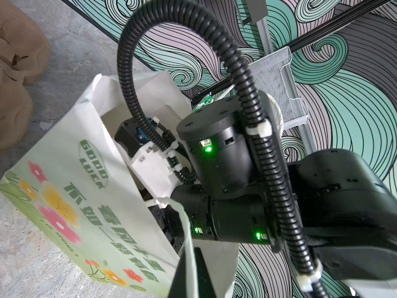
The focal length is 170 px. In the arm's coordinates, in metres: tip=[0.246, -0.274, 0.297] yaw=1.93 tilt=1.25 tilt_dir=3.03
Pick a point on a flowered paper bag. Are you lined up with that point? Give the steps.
Flowered paper bag: at (76, 189)
Going straight down, the gripper lands at: (20, 263)
Error right in the image ~ -0.031 m, ignoring height (the point only appears right of the landing spot because of the viewpoint)
Error up in the image ~ 0.047 m
Image right, in the arm's axes = (cos(yaw), sin(yaw)) = (cos(1.93), sin(1.93)) = (-0.352, 0.936)
Image up, in the arm's axes = (-sin(yaw), cos(yaw)) = (-0.936, -0.352)
Move = error right * image right + error up * image up = -0.031 * (-0.352, 0.936) + 0.047 * (-0.936, -0.352) = (-0.033, -0.046) m
New position = tip + move = (0.246, -0.274) + (-0.033, -0.046) = (0.213, -0.320) m
Length of the move = sqrt((-0.033)**2 + (-0.046)**2) = 0.057 m
Lined up (within 0.02 m)? 0.057 >= 0.02, so no
